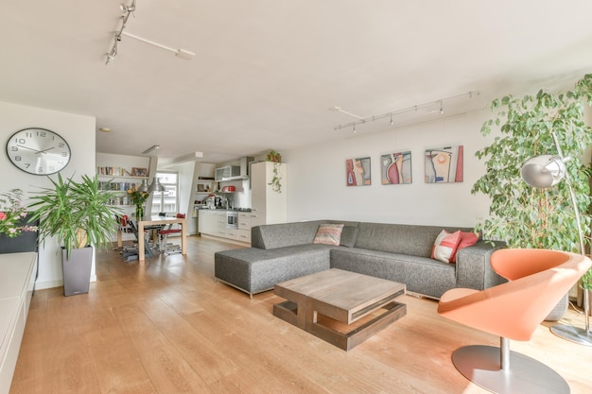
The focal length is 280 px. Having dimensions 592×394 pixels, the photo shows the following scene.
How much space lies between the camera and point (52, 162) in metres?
3.53

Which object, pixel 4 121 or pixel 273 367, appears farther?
pixel 4 121

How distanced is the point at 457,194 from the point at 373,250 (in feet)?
4.56

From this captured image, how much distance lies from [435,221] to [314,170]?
2.59 metres

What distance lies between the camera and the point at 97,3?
164cm

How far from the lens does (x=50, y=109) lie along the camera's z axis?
3484 millimetres

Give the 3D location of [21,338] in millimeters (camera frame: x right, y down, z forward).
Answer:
(-2022, 1044, 2061)

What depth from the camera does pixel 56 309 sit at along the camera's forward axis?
2.86 m

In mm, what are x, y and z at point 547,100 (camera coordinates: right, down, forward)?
(2169, -833, 2418)

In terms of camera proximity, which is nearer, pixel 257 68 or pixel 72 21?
pixel 72 21

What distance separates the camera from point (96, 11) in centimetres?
171

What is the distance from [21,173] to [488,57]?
5.09 m

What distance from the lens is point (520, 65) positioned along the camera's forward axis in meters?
2.42

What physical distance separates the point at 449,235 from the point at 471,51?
77.8 inches

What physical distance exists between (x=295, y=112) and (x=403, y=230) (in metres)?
2.20

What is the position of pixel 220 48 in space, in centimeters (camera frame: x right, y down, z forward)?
(-57, -113, 214)

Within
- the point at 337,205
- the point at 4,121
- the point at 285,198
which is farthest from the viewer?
the point at 285,198

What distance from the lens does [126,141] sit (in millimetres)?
5422

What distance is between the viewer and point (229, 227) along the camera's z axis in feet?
24.1

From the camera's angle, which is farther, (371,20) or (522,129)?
(522,129)

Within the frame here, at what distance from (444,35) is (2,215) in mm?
3477

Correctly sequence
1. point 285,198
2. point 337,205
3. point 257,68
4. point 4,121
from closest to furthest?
point 257,68
point 4,121
point 337,205
point 285,198

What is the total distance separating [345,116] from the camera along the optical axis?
3945mm
